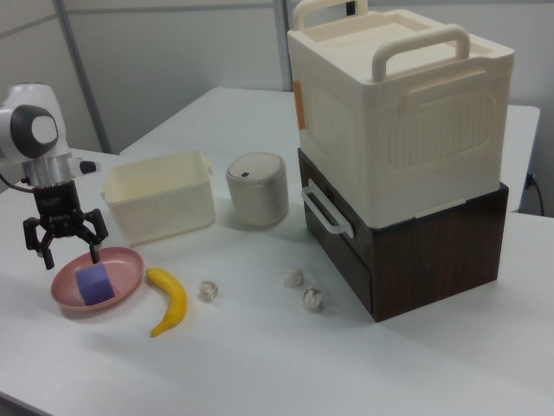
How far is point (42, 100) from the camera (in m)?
0.923
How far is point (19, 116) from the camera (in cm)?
84.4
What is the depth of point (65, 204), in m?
0.975
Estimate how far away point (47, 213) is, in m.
0.970
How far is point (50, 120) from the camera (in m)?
0.904
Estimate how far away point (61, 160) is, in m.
0.958
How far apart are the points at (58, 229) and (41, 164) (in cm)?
13.5
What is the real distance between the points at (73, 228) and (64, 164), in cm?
12.3
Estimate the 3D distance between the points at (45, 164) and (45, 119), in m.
0.093
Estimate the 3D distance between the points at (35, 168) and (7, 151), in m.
0.097
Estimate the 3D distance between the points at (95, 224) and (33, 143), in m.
0.202
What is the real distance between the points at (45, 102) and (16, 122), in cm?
10.2
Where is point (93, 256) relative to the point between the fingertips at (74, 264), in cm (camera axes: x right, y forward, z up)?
4.3, -1.6, 1.7
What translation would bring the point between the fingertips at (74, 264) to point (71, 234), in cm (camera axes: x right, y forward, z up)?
0.6, -2.7, 6.1
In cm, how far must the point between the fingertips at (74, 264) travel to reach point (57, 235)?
6.8
